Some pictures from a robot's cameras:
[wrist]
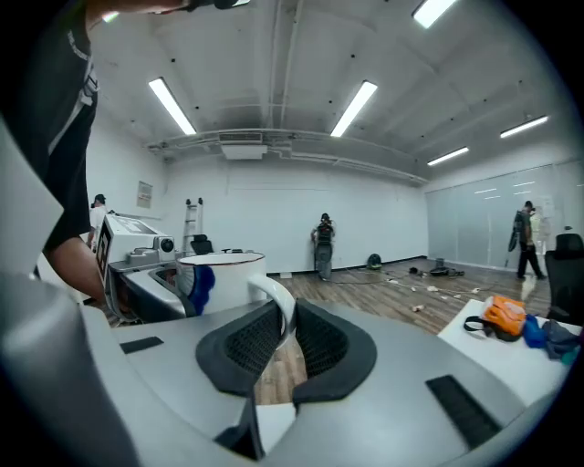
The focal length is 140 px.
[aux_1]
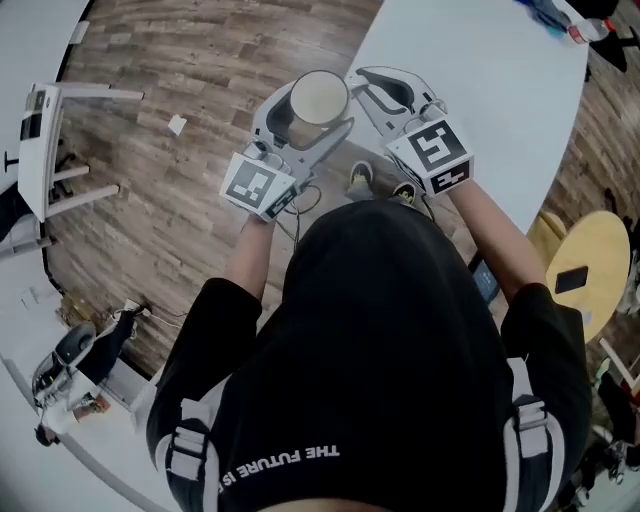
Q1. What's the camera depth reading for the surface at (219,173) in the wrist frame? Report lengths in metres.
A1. 3.19 m

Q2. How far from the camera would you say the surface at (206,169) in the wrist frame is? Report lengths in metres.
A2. 3.14 m

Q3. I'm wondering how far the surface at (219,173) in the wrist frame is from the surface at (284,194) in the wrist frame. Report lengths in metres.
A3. 1.78 m

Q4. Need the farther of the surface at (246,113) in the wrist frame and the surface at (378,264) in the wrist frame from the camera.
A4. The surface at (378,264) in the wrist frame

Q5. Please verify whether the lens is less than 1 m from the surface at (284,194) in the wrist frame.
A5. No

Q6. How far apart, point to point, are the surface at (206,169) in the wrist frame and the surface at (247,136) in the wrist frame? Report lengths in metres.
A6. 1.54 m

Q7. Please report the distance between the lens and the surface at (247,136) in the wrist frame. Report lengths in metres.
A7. 2.43 m

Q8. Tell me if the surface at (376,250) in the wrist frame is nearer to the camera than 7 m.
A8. Yes

